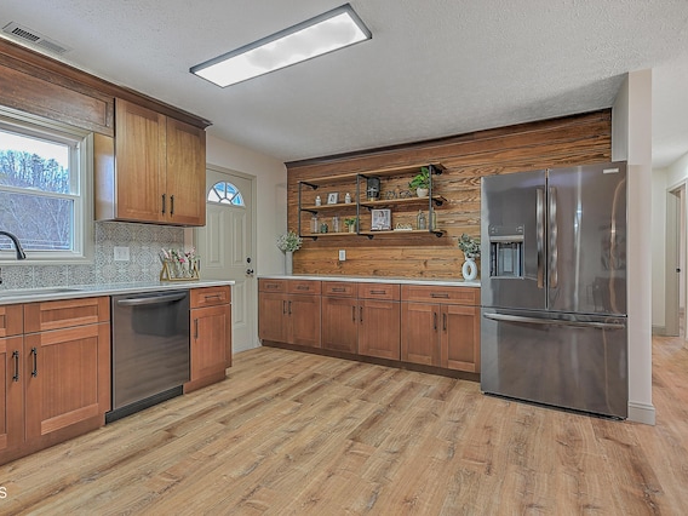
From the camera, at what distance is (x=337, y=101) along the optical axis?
3.28 m

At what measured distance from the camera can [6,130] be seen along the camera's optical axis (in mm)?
2596

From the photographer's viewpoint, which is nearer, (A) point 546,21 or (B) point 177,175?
(A) point 546,21

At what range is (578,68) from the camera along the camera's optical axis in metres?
2.75

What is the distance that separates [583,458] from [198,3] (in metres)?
3.25

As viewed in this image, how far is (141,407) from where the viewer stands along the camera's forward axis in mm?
2803

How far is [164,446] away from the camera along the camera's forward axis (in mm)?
2294

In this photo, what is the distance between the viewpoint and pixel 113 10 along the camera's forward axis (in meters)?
2.00

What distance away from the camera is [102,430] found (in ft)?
8.15

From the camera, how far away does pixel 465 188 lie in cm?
425

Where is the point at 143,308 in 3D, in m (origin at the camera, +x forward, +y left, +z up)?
(2.75, 1.45, -0.36)

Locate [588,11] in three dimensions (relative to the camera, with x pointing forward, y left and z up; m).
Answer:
(2.10, -1.29, 1.31)

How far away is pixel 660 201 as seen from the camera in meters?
5.60

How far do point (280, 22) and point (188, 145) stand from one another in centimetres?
174

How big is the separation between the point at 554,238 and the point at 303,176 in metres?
3.27

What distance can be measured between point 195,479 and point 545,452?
197cm

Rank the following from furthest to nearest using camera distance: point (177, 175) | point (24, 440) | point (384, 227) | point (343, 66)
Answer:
1. point (384, 227)
2. point (177, 175)
3. point (343, 66)
4. point (24, 440)

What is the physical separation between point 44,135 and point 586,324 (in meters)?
4.21

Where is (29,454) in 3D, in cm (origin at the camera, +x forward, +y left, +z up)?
(216, 180, -113)

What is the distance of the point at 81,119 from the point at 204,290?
60.9 inches

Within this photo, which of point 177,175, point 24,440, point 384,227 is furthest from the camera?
point 384,227

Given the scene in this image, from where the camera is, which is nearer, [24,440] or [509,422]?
[24,440]

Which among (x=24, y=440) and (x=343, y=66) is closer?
(x=24, y=440)
